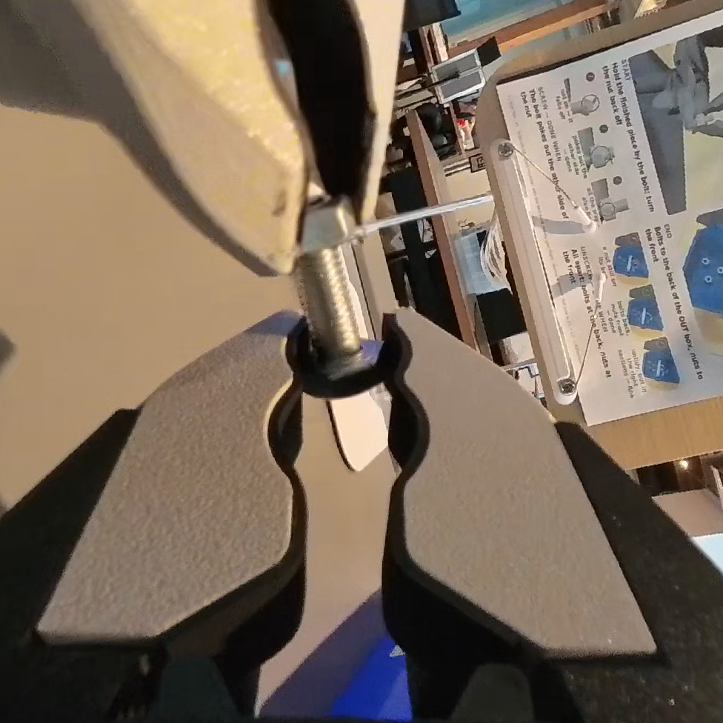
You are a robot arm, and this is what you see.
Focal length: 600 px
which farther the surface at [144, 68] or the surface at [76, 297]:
The surface at [76, 297].
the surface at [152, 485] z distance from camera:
8.1 cm.
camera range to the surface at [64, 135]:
20.5 cm.
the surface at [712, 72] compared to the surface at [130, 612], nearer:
The surface at [130, 612].
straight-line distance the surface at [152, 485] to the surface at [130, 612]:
1.9 cm.
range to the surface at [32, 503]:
7.7 cm.
